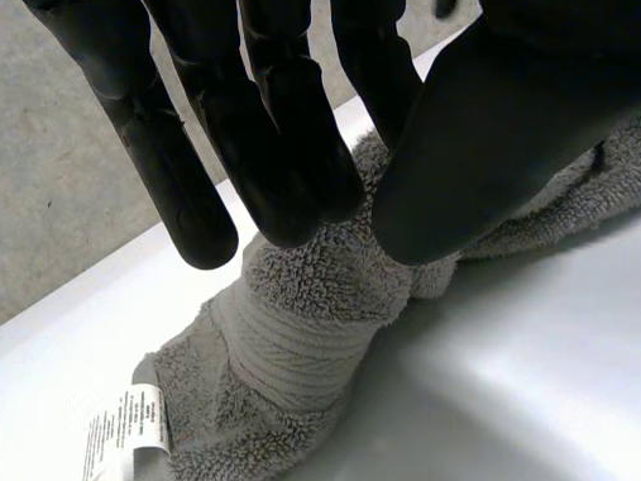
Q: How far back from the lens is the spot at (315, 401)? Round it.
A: 25 cm
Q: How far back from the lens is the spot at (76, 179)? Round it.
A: 69 cm
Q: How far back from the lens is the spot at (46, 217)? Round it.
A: 68 cm
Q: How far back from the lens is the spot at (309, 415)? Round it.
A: 26 cm
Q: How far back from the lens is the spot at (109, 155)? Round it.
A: 71 cm
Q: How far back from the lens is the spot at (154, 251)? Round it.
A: 65 cm
